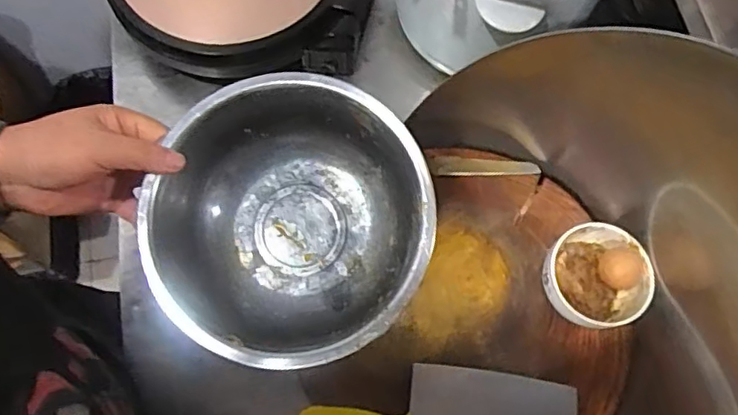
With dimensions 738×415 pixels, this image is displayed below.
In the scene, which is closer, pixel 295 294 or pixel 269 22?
pixel 295 294

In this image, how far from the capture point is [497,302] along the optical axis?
25.16 inches

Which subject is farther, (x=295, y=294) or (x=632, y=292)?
(x=632, y=292)

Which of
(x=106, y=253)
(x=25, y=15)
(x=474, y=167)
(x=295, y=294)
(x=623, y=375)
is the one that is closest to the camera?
(x=295, y=294)

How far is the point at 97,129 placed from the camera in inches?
16.37

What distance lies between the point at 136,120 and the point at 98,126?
0.098 ft

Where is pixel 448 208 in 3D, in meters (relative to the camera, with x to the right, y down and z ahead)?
(0.090, 0.001, 0.663)

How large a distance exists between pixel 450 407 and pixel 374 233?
0.210 meters

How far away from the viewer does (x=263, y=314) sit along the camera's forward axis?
0.483 meters

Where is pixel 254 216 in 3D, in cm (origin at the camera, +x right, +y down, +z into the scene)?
(-10.0, 0.7, 51.4)

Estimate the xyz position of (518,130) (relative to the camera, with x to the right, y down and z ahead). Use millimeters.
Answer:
(167, -86, 660)

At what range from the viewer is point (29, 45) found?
1.079m

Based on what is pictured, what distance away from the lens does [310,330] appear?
46.3 centimetres

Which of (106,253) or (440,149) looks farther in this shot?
(106,253)

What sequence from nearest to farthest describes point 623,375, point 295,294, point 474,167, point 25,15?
point 295,294 < point 623,375 < point 474,167 < point 25,15

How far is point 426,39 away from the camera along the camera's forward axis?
77.3 cm

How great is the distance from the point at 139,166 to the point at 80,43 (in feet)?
2.696

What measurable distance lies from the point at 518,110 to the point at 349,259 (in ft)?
0.843

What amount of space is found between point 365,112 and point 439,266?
25.3 cm

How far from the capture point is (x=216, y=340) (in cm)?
41.6

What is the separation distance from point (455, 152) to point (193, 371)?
0.393 m

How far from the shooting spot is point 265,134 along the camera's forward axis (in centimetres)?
49.7

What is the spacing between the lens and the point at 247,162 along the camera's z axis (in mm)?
504
